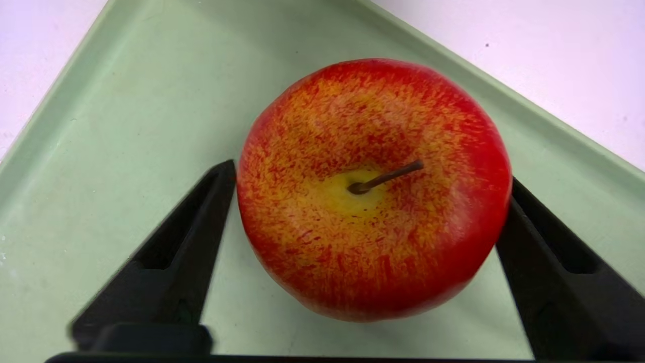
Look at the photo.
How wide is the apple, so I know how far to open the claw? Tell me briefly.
Something like 69 mm.
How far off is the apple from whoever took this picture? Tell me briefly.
It's 79 mm away.
